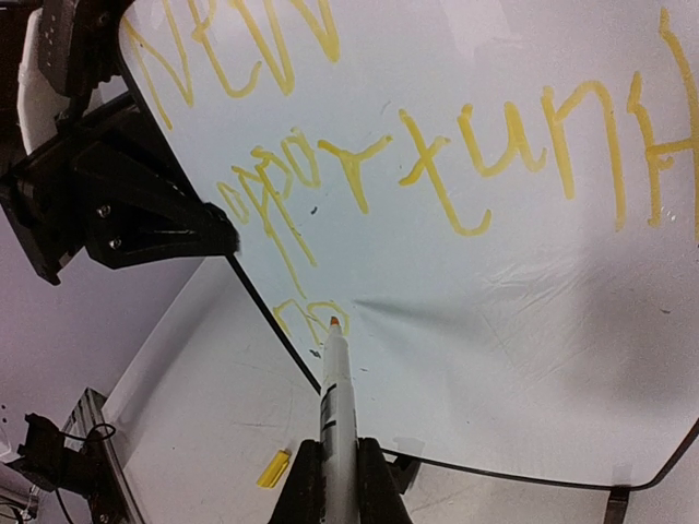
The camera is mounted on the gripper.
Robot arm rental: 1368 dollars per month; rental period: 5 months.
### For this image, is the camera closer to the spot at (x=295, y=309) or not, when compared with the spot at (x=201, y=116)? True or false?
False

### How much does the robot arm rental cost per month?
The robot arm rental costs 1368 dollars per month.

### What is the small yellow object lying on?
It is lying on the pale surface below the whiteboard.

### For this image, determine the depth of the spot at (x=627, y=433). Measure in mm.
Roughly 123 mm

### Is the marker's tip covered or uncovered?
The marker's tip is uncovered.

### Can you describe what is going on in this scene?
A gripper holds a white marker with its tip against a whiteboard that has large yellow handwriting on it. Another black gripper on the left is at the board's edge. A small yellow object lies on the pale surface below.

